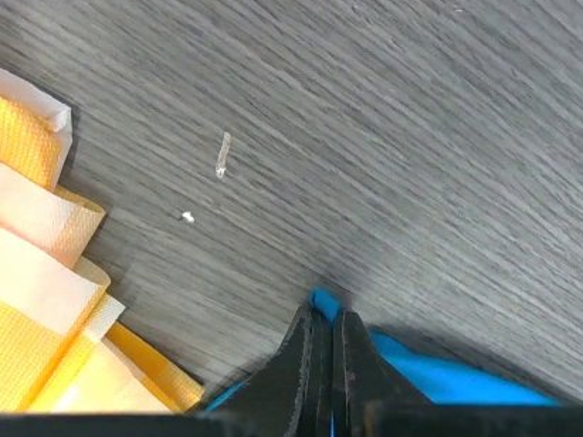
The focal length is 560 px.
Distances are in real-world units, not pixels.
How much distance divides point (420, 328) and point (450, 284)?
1.5 centimetres

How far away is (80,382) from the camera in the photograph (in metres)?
0.145

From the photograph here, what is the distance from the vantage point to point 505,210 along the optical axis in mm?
142

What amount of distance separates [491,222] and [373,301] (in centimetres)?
3.8

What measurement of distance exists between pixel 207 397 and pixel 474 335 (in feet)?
0.256

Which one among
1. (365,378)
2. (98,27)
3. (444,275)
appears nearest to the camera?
(365,378)

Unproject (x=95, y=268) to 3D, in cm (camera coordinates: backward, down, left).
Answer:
(-14.0, 1.2, 4.7)

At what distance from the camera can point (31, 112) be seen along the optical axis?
12.2cm

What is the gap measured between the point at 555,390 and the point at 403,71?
0.109 metres

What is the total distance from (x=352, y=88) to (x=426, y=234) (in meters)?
0.042

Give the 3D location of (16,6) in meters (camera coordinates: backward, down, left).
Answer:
(-0.123, -0.044, 0.057)

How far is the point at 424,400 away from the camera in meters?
0.084

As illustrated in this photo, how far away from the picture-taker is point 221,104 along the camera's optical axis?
0.131m

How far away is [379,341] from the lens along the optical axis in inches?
5.97

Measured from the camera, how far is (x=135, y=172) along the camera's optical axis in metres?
0.135

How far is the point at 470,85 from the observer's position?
13.1 cm

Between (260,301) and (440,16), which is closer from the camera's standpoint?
(440,16)

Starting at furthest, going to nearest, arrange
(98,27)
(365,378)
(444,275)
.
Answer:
1. (444,275)
2. (98,27)
3. (365,378)

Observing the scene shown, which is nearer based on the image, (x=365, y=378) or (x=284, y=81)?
(x=365, y=378)

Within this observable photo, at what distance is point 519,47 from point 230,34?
66 mm

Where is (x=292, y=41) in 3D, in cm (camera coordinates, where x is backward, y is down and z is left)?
(-12.6, -3.9, -0.1)

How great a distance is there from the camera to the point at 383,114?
0.132 m

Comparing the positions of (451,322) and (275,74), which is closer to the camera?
(275,74)
